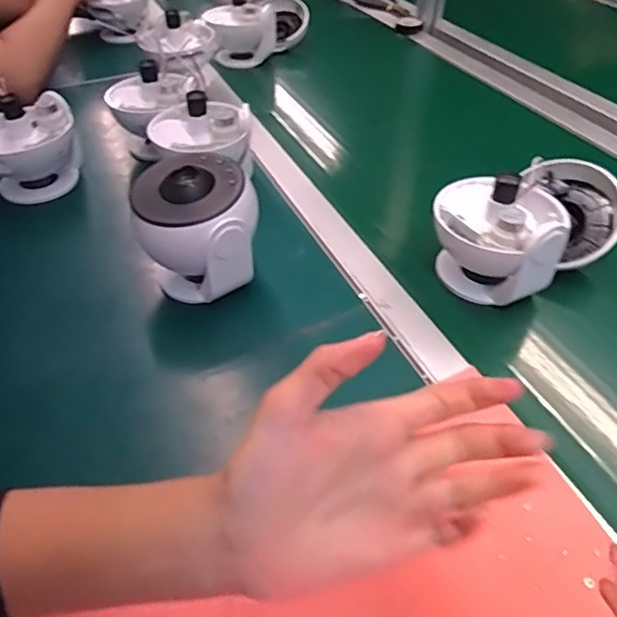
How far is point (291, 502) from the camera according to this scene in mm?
237

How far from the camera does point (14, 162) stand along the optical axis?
596mm

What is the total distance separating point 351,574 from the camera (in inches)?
9.75

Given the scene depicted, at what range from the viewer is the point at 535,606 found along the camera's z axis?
1.134 ft

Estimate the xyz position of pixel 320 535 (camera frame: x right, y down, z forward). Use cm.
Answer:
(0.4, 9.4, 24.2)

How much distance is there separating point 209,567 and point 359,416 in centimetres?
8.8

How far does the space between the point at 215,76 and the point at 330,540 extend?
0.82 metres

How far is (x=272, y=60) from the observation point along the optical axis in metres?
1.02

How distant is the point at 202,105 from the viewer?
2.018 ft

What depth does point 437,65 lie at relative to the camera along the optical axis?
4.044ft

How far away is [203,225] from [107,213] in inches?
9.25

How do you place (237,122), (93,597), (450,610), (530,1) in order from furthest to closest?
(530,1)
(237,122)
(450,610)
(93,597)

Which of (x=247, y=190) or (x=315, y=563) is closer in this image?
(x=315, y=563)

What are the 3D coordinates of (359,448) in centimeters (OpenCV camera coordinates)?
(2.2, 6.1, 25.0)

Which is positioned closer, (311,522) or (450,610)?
(311,522)

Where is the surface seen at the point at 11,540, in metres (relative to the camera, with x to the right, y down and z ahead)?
(-0.142, 0.110, 0.270)

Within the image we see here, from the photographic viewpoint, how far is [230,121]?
611mm

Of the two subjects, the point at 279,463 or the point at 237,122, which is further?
the point at 237,122

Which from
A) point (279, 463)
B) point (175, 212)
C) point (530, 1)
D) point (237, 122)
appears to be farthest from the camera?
point (530, 1)

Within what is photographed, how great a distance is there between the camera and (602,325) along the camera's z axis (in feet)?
3.22

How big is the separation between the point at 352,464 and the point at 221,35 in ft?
2.84

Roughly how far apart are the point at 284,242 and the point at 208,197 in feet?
0.45

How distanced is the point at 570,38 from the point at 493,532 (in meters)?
1.66
